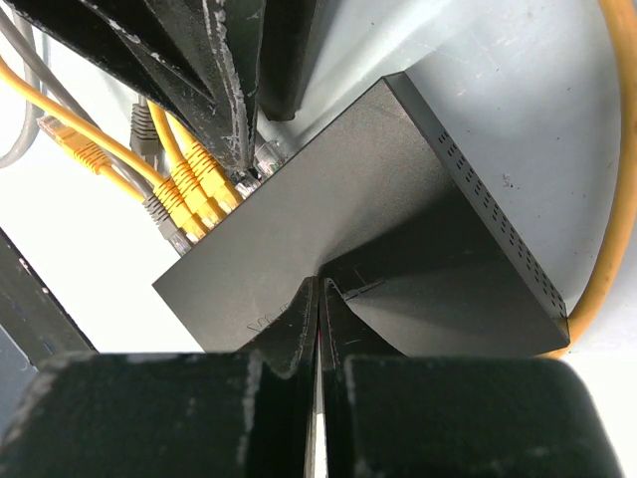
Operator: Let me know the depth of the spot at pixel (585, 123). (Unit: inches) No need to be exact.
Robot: 5 in.
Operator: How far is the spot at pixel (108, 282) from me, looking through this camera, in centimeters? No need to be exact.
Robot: 27 cm.
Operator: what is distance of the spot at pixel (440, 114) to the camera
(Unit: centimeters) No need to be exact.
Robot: 13 cm.
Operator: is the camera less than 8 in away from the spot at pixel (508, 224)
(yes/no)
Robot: Yes.
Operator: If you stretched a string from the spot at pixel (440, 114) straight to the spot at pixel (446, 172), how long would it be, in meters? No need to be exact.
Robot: 0.03 m.
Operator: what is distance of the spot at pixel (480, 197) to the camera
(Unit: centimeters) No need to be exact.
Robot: 13 cm.
